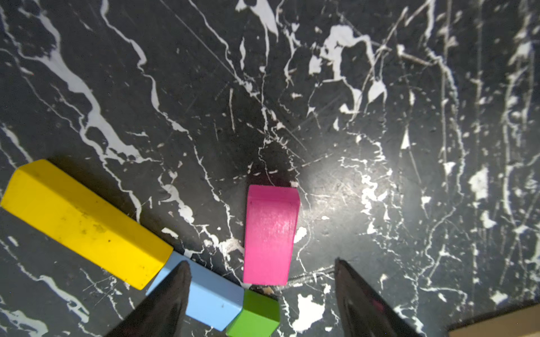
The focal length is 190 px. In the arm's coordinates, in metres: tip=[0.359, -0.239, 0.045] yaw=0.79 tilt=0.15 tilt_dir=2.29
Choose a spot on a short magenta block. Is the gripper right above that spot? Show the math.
Short magenta block: at (270, 233)
Spot straight below the gripper: (264, 251)
Error right in the image ≈ 0.004 m
Error up in the image ≈ 0.011 m
Image right, in the arm's axes = (cos(yaw), sin(yaw)) = (cos(0.79), sin(0.79)) = (0.704, 0.710)
Image up, in the arm's axes = (-sin(yaw), cos(yaw)) = (-0.710, 0.704)
Move = error right × image right + error up × image up = 0.004 × (0.704, 0.710) + 0.011 × (-0.710, 0.704) = (-0.005, 0.011) m
New position = tip + move = (0.359, -0.239) + (-0.005, 0.011) = (0.354, -0.228) m
Length of the move = √((-0.005)² + 0.011²) = 0.012 m
Lined up (within 0.02 m)? 0.012 < 0.02, so yes
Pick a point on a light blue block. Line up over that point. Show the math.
Light blue block: at (213, 301)
Spot straight below the gripper: (264, 251)
Error right in the image ≈ -0.035 m
Error up in the image ≈ -0.044 m
Image right, in the arm's axes = (cos(yaw), sin(yaw)) = (cos(0.79), sin(0.79)) = (0.704, 0.710)
Image up, in the arm's axes = (-sin(yaw), cos(yaw)) = (-0.710, 0.704)
Move = error right × image right + error up × image up = -0.035 × (0.704, 0.710) + (-0.044) × (-0.710, 0.704) = (0.007, -0.056) m
New position = tip + move = (0.359, -0.239) + (0.007, -0.056) = (0.366, -0.295) m
Length of the move = √(0.007² + (-0.056)²) = 0.056 m
Lined up to begin with (within 0.02 m)? 0.056 ≥ 0.02, so no
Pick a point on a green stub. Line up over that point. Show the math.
Green stub: at (256, 315)
Spot straight below the gripper: (264, 251)
Error right in the image ≈ -0.006 m
Error up in the image ≈ -0.058 m
Image right, in the arm's axes = (cos(yaw), sin(yaw)) = (cos(0.79), sin(0.79)) = (0.704, 0.710)
Image up, in the arm's axes = (-sin(yaw), cos(yaw)) = (-0.710, 0.704)
Move = error right × image right + error up × image up = -0.006 × (0.704, 0.710) + (-0.058) × (-0.710, 0.704) = (0.037, -0.045) m
New position = tip + move = (0.359, -0.239) + (0.037, -0.045) = (0.396, -0.284) m
Length of the move = √(0.037² + (-0.045)²) = 0.058 m
Lined up to begin with (within 0.02 m)? 0.058 ≥ 0.02, so no
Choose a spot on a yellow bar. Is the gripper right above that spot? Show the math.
Yellow bar: at (85, 222)
Spot straight below the gripper: (264, 251)
Error right in the image ≈ -0.102 m
Error up in the image ≈ 0.015 m
Image right, in the arm's axes = (cos(yaw), sin(yaw)) = (cos(0.79), sin(0.79)) = (0.704, 0.710)
Image up, in the arm's axes = (-sin(yaw), cos(yaw)) = (-0.710, 0.704)
Move = error right × image right + error up × image up = -0.102 × (0.704, 0.710) + 0.015 × (-0.710, 0.704) = (-0.082, -0.062) m
New position = tip + move = (0.359, -0.239) + (-0.082, -0.062) = (0.277, -0.301) m
Length of the move = √((-0.082)² + (-0.062)²) = 0.103 m
Lined up (within 0.02 m)? 0.103 ≥ 0.02, so no
